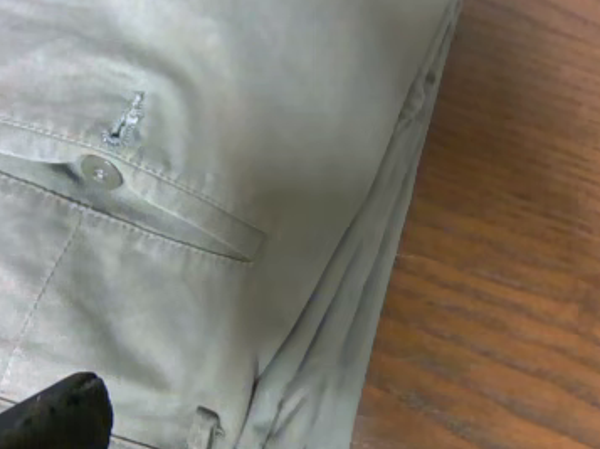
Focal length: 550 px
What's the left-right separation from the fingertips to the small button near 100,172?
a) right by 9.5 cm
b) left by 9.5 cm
b) left by 9.5 cm
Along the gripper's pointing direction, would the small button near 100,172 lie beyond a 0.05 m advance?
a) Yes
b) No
a) Yes
